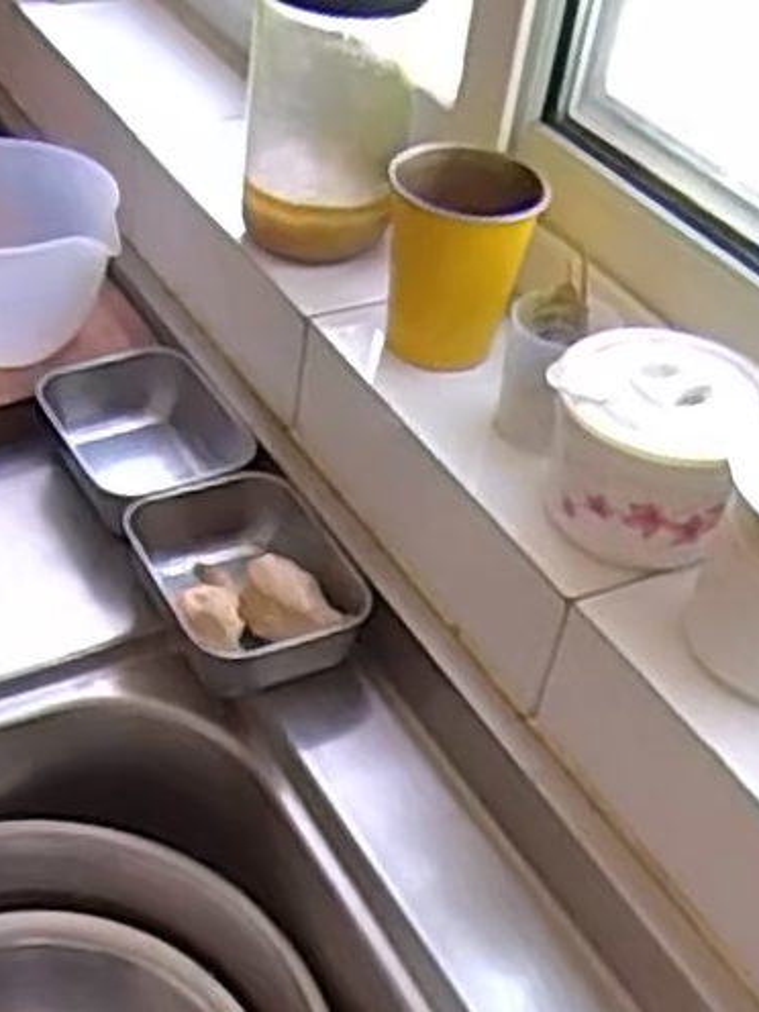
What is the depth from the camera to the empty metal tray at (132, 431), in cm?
89.5
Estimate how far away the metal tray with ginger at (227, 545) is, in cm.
80.0
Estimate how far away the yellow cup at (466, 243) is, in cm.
77.1
